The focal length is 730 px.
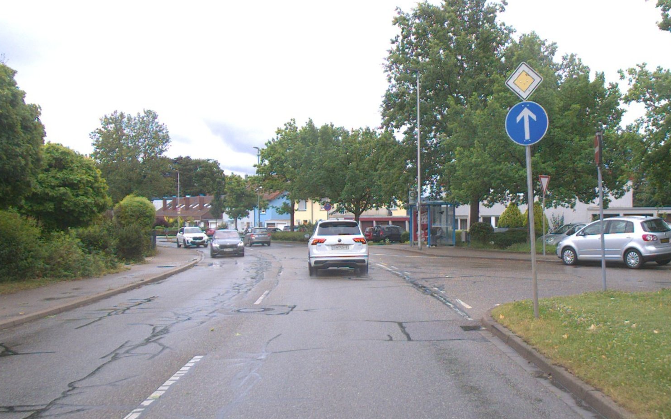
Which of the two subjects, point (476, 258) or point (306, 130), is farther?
point (306, 130)

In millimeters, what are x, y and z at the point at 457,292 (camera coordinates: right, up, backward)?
(2648, -1718, -15714)

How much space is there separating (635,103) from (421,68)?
1424cm

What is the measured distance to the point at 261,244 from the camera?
56.3 metres

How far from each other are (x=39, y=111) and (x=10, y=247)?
368 centimetres

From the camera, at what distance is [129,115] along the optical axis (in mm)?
71899

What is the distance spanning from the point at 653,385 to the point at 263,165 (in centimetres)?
6675

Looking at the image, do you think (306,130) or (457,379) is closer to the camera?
(457,379)

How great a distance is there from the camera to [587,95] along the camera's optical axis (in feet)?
105

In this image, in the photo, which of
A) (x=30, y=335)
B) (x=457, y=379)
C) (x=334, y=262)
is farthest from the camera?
(x=334, y=262)

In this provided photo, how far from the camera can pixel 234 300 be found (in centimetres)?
1535

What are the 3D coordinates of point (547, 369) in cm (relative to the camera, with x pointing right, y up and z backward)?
(218, -156, -738)

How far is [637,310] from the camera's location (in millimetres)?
10150

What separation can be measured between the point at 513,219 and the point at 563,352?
169 feet

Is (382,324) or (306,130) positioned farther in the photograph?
(306,130)

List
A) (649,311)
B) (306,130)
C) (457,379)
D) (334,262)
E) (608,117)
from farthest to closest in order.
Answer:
1. (306,130)
2. (608,117)
3. (334,262)
4. (649,311)
5. (457,379)

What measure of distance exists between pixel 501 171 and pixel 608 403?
24.6 metres

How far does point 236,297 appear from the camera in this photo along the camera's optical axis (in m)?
15.9

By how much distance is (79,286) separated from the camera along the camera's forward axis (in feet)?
65.6

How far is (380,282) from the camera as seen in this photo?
18.8 m

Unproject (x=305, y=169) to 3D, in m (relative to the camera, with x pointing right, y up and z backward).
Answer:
(-2.39, 3.03, -58.45)

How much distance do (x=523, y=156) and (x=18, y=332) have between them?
24725 millimetres

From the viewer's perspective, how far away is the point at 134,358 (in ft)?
28.0
